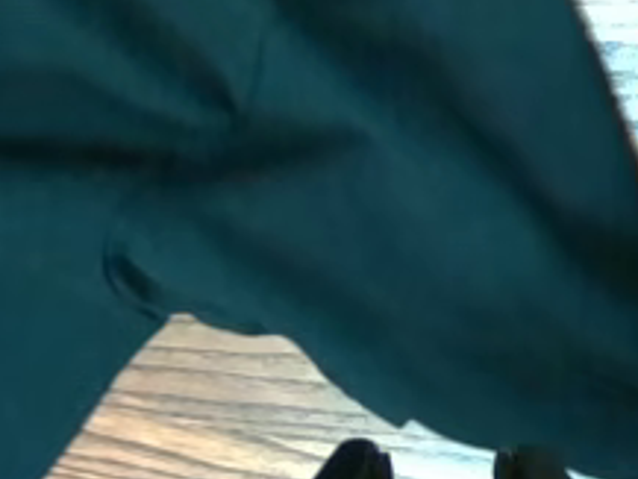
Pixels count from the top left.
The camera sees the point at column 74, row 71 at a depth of 278 millimeters.
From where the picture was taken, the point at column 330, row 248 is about 256 millimeters away.
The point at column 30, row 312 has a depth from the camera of 305 millimeters.
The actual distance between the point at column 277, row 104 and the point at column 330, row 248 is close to 41 millimeters.
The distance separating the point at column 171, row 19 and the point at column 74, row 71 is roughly 34 millimeters.
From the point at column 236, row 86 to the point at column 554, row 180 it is 90 millimeters.
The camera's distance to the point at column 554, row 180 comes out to 234 millimeters.
